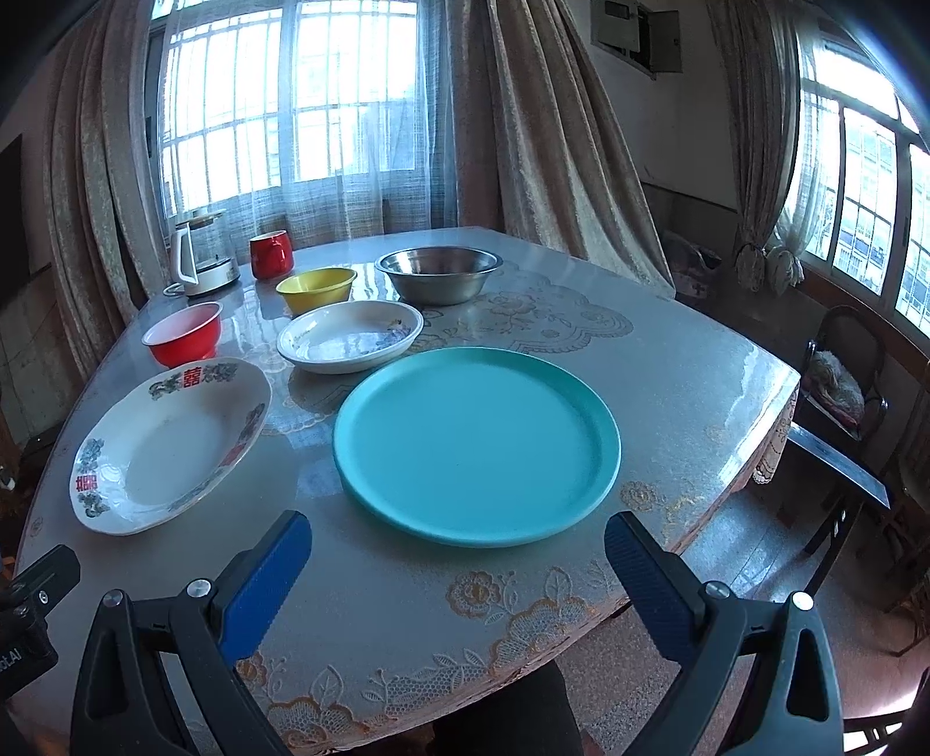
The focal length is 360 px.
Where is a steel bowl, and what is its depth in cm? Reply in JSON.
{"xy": [440, 277], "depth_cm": 40.9}
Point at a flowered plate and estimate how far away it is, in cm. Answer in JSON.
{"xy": [182, 429], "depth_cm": 25.5}
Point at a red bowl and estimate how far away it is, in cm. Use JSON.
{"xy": [189, 334], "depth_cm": 30.2}
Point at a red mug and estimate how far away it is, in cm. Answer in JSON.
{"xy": [272, 256], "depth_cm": 57.9}
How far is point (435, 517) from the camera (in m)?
0.196
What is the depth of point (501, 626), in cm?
14.9
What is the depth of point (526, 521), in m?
0.193
